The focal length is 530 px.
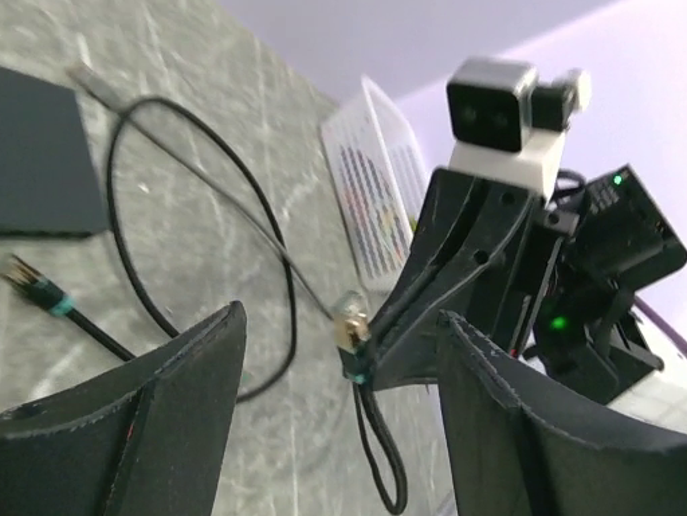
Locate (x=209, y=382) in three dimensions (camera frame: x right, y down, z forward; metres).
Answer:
(-0.030, 0.028, 0.119)

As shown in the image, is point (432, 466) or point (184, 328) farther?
point (432, 466)

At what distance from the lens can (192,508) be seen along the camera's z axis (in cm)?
10.8

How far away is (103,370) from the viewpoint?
1.103 ft

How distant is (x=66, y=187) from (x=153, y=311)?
103 millimetres

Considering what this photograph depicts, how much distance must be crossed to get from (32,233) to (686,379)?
43.9 cm

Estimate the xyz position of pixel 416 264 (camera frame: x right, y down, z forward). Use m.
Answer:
(0.035, 0.003, 0.250)

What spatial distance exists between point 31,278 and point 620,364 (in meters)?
0.369

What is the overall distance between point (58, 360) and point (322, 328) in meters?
0.351

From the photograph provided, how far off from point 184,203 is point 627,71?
0.779 meters

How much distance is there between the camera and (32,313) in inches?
11.99

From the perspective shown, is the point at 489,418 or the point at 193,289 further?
the point at 193,289

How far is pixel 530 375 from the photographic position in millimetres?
96

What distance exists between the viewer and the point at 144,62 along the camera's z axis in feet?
1.573

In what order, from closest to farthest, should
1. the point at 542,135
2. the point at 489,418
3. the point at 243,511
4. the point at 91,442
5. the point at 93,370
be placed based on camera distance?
the point at 91,442 < the point at 489,418 < the point at 542,135 < the point at 93,370 < the point at 243,511

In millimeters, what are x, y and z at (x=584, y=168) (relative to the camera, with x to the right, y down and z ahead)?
(411, -152, 880)

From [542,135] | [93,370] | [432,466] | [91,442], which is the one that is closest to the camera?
[91,442]

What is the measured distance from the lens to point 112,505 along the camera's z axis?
74 millimetres

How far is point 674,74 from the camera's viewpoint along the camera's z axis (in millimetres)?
831

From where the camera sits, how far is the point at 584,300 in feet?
1.111

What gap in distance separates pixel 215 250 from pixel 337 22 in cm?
44.0

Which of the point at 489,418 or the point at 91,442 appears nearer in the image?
the point at 91,442

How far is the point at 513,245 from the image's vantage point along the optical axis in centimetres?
25.2
